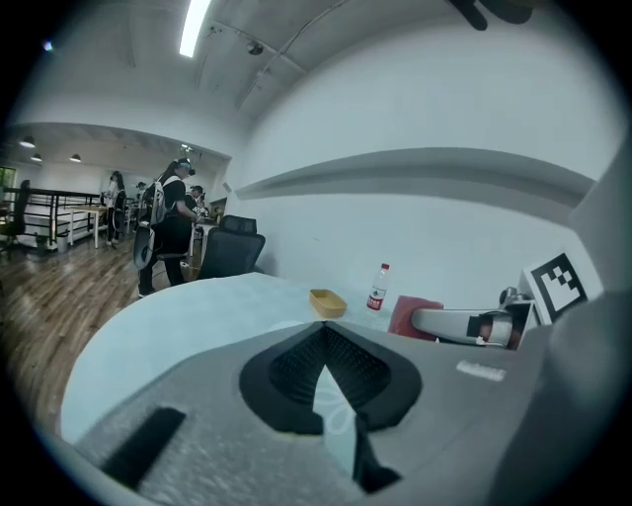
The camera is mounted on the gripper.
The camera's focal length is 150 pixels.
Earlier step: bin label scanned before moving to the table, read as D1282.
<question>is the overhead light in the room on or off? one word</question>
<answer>On</answer>
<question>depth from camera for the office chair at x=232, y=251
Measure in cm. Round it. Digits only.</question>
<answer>119</answer>
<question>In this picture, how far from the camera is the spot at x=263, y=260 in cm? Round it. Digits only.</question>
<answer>164</answer>
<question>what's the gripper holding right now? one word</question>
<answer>Nothing</answer>
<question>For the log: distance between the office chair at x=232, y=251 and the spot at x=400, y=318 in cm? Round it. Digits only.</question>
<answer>133</answer>
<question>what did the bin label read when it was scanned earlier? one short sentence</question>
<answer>The bin label read D1282.</answer>
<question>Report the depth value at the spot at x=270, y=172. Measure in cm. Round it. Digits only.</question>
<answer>137</answer>
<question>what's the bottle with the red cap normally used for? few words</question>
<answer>holding a drink</answer>
